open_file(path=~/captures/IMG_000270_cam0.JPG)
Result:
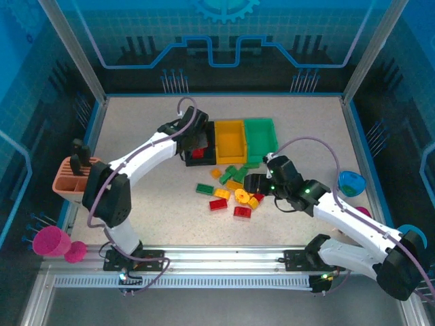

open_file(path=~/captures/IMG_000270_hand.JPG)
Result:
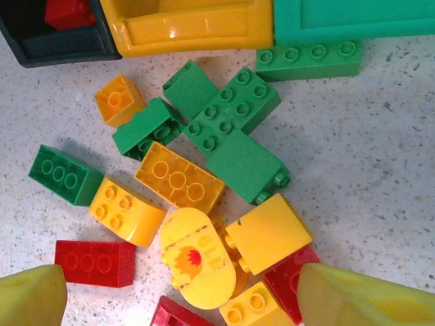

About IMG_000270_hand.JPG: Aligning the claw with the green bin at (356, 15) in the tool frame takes 9.8 centimetres right and 6.7 centimetres up.
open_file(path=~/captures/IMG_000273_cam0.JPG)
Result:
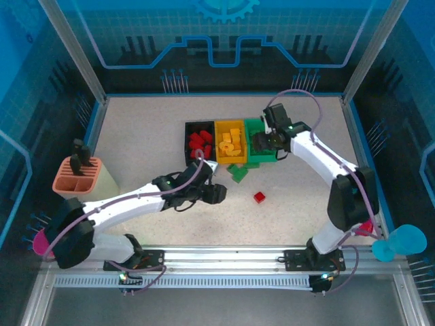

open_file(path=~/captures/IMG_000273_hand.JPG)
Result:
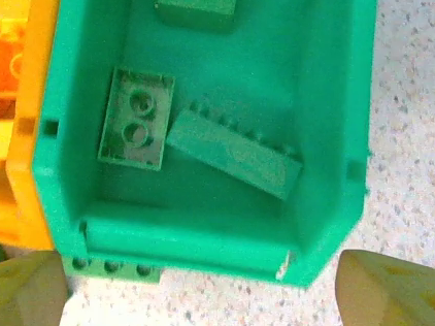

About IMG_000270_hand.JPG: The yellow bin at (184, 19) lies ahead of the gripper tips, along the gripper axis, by 17.2 centimetres.
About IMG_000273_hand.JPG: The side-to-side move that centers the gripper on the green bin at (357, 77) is 5.9 centimetres right.
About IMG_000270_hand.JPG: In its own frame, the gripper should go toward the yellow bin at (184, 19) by 0.3 centimetres right and 6.3 centimetres up.
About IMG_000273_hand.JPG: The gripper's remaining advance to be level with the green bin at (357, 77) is 7.4 centimetres.
